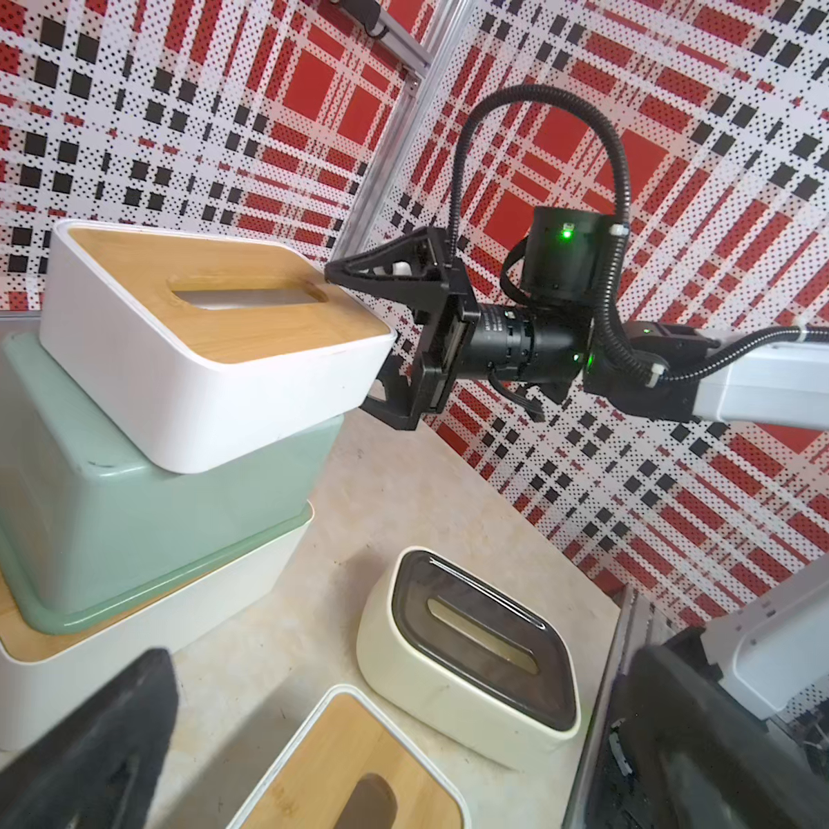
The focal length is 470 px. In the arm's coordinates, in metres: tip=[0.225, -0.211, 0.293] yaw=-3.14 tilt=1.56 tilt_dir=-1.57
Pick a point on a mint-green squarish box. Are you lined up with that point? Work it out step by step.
Mint-green squarish box: at (100, 528)
Spot straight below the gripper: below the picture
Offset right in the picture ≈ -0.099 m
Offset up in the picture ≈ 0.105 m
Picture right, in the arm's axes = (cos(yaw), sin(yaw)) = (cos(-3.14), sin(-3.14)) = (-1.000, -0.002)
Picture up, in the arm's axes = (-sin(yaw), cos(yaw)) = (0.002, -1.000)
Move = offset right * picture right + offset up * picture up = -0.099 * (-1.000, -0.002) + 0.105 * (0.002, -1.000) = (0.099, -0.105) m
New position = tip + move = (0.225, -0.211) + (0.099, -0.105) = (0.324, -0.316) m
Length of the move = sqrt(0.099^2 + (-0.105)^2) = 0.144 m
Lined up (within 0.02 m)? 0.144 >= 0.02, so no
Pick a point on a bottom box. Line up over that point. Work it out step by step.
Bottom box: at (31, 675)
Spot straight below the gripper: below the picture
Offset right in the picture ≈ -0.105 m
Offset up in the picture ≈ 0.083 m
Picture right, in the arm's axes = (cos(yaw), sin(yaw)) = (cos(-3.14), sin(-3.14)) = (-1.000, -0.002)
Picture up, in the arm's axes = (-sin(yaw), cos(yaw)) = (0.002, -1.000)
Move = offset right * picture right + offset up * picture up = -0.105 * (-1.000, -0.002) + 0.083 * (0.002, -1.000) = (0.105, -0.083) m
New position = tip + move = (0.225, -0.211) + (0.105, -0.083) = (0.330, -0.294) m
Length of the move = sqrt(0.105^2 + (-0.083)^2) = 0.134 m
Lined up to begin with (within 0.02 m)? 0.134 >= 0.02, so no
